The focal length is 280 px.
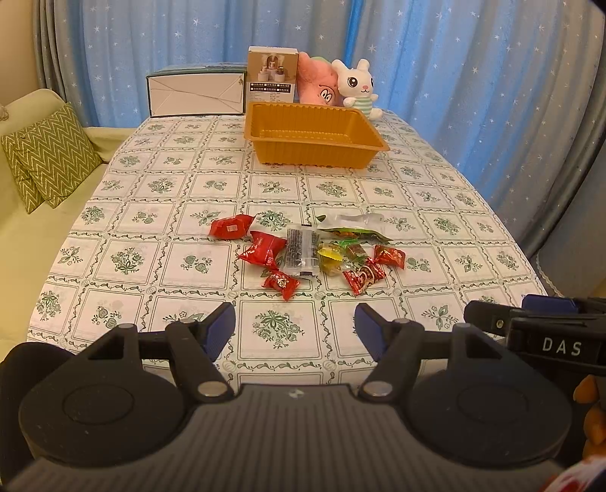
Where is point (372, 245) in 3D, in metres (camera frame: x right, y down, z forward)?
(0.111, 0.008, 0.400)

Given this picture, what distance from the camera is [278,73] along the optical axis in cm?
65.8

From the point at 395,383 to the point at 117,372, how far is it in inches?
2.83

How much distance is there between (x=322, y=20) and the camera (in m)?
0.710

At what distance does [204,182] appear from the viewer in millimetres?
469

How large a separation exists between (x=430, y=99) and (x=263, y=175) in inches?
31.90

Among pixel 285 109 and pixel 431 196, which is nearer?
pixel 431 196

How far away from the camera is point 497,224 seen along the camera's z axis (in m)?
0.479

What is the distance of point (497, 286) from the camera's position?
1.177ft

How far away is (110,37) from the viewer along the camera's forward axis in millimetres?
814

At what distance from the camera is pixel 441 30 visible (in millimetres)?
699

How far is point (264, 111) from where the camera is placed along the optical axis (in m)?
0.605

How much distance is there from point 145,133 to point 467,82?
1.081 meters

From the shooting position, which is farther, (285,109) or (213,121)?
(213,121)

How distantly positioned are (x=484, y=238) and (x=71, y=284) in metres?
0.670

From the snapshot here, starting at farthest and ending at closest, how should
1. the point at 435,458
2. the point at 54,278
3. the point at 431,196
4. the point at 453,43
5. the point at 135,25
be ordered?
the point at 135,25
the point at 453,43
the point at 431,196
the point at 54,278
the point at 435,458

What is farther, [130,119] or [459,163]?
[130,119]

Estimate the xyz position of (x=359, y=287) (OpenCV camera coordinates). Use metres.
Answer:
(0.076, 0.057, 0.333)

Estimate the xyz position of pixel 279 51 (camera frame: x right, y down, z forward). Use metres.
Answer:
(-0.044, -0.493, 0.624)

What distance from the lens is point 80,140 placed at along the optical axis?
94.8 cm

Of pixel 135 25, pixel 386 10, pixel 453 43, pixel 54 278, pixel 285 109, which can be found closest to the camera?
pixel 54 278

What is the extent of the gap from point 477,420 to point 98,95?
5.193ft

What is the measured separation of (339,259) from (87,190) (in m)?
1.135
